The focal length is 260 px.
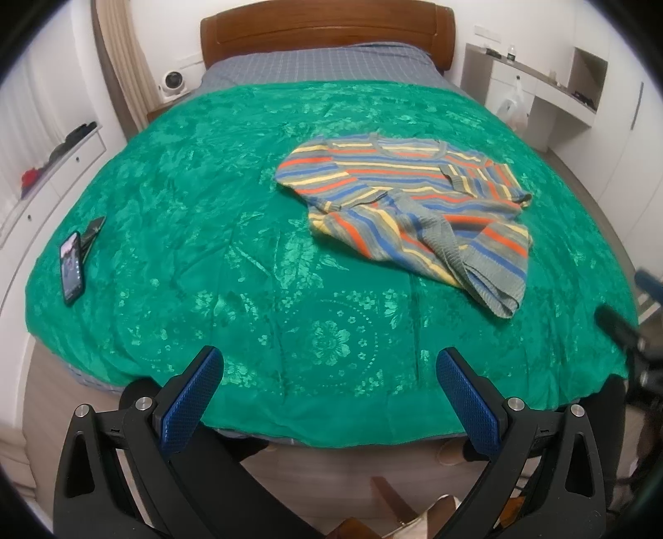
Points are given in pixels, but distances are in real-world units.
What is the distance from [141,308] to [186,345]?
86 mm

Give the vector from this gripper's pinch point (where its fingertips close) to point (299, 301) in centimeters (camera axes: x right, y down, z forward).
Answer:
(-2.8, -0.7, 12.5)

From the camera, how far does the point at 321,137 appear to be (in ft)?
1.307

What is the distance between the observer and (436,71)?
1.021 meters

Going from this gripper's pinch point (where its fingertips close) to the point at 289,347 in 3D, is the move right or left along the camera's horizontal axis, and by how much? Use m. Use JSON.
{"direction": "left", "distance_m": 0.035}

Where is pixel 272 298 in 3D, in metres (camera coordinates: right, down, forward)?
(-0.056, 0.026, 0.258)

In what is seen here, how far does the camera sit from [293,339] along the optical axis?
0.777 ft

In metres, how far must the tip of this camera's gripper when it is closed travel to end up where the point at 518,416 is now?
0.098

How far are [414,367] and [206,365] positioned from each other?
189mm

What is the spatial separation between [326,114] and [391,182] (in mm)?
346

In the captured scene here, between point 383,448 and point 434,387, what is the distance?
46.6 centimetres

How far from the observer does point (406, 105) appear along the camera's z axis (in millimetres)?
624

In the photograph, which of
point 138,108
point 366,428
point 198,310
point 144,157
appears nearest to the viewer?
point 366,428

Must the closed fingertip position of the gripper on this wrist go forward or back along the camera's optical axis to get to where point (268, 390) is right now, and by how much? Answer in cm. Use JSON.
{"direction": "forward", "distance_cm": 8.7}

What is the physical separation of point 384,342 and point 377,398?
0.054 meters

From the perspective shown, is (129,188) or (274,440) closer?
(274,440)

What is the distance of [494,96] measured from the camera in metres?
1.079

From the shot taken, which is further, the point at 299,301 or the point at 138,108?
the point at 138,108

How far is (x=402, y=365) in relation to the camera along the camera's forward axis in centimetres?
22.0

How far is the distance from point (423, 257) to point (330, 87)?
83.8 cm

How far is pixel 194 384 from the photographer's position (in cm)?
7.9

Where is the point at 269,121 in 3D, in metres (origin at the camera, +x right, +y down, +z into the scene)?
(-0.146, -0.378, 0.549)

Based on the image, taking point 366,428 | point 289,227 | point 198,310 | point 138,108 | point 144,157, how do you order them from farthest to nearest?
point 138,108 → point 144,157 → point 289,227 → point 198,310 → point 366,428

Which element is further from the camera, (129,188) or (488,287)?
(129,188)

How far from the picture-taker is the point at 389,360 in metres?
0.223

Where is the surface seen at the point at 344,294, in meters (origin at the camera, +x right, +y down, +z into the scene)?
(0.018, 0.021, 0.257)

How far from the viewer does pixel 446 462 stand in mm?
478
